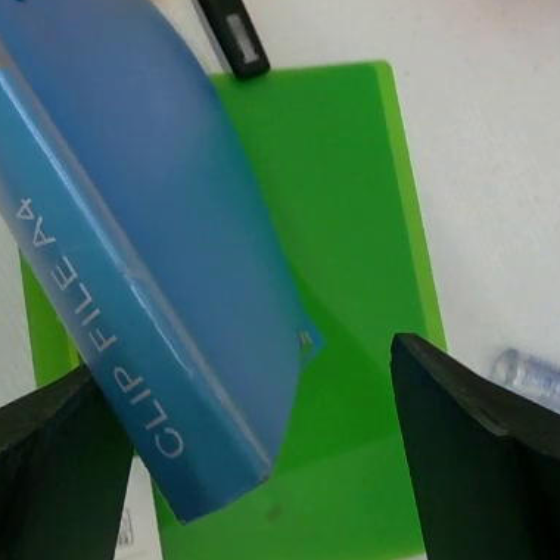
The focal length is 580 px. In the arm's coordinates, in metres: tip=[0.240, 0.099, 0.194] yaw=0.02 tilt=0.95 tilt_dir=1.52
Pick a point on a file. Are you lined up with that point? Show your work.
File: pixel (123, 196)
Spot straight below the gripper: (236, 333)
Error right in the picture ~ -0.032 m
Error up in the picture ~ 0.033 m
Picture right, in the arm's axes = (cos(yaw), sin(yaw)) = (cos(0.02), sin(0.02)) = (1.000, 0.020)
Picture up, in the arm's axes = (-sin(yaw), cos(yaw)) = (-0.020, 1.000)
Move = error right * picture right + error up * picture up = -0.032 * (1.000, 0.020) + 0.033 * (-0.020, 1.000) = (-0.033, 0.032) m
New position = tip + move = (0.240, 0.099) + (-0.033, 0.032) = (0.207, 0.131) m
Distance to move = sqrt((-0.033)**2 + 0.032**2) = 0.046 m
Lined up (within 0.02 m)? 0.046 >= 0.02, so no
